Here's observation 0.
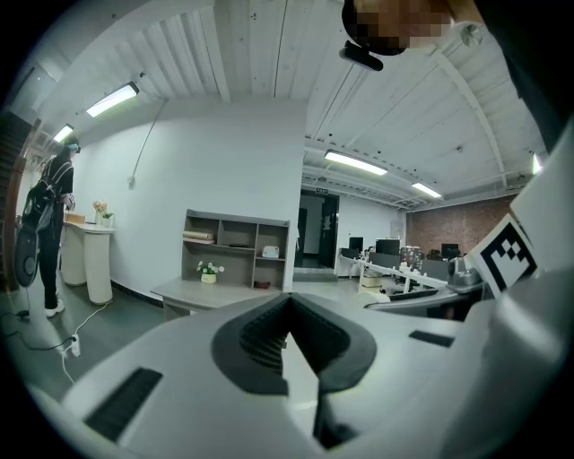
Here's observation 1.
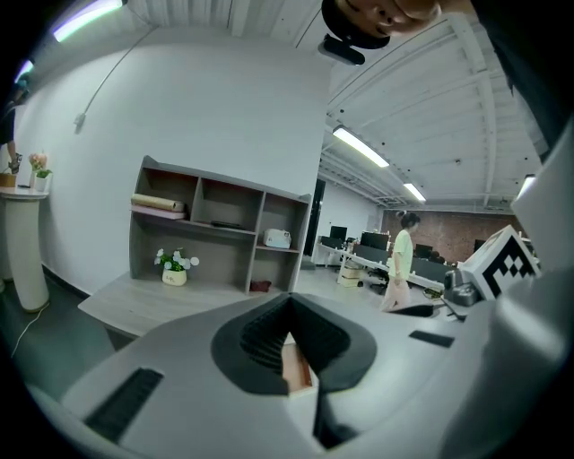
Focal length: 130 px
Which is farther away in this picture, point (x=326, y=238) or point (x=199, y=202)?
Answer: point (x=326, y=238)
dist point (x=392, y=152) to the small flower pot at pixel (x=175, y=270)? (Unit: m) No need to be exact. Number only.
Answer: 3.5
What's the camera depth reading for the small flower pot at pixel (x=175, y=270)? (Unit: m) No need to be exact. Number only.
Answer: 0.5
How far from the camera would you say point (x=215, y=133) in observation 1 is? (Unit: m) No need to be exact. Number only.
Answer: 0.6
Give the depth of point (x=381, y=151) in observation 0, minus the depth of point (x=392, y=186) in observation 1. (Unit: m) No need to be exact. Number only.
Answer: -1.4
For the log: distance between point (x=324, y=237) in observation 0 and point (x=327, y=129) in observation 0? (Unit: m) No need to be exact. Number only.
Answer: 3.0
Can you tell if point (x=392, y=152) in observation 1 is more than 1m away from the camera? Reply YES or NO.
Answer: YES.
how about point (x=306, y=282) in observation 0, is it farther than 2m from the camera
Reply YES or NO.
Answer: YES.
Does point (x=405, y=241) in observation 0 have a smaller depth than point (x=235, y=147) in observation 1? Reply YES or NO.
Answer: NO.
